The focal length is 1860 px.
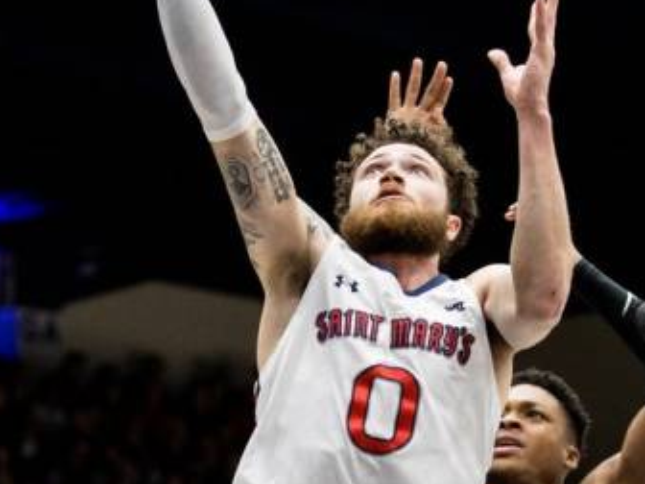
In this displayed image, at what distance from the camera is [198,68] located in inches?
161

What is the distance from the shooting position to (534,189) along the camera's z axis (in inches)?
162

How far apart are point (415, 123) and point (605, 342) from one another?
746 inches

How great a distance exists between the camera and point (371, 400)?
13.4 ft

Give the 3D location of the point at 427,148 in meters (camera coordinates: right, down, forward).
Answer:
(0.26, -0.23, 4.66)

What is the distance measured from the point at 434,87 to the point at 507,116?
10897 millimetres

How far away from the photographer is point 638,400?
22.5 metres

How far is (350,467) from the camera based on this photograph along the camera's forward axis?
4028mm

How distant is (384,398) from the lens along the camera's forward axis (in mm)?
4100

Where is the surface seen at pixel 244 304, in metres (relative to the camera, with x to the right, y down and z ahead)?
(-0.94, 0.76, 22.58)

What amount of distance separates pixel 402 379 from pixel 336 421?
188 millimetres

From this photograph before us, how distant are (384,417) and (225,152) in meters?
0.69

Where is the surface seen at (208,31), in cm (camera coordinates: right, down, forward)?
(-25, -46, 408)

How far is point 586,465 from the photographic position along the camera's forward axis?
2142 centimetres

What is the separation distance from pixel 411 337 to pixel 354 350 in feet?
0.47

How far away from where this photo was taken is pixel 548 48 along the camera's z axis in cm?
428

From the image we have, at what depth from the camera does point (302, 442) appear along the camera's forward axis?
404 cm

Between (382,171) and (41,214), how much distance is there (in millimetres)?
14798
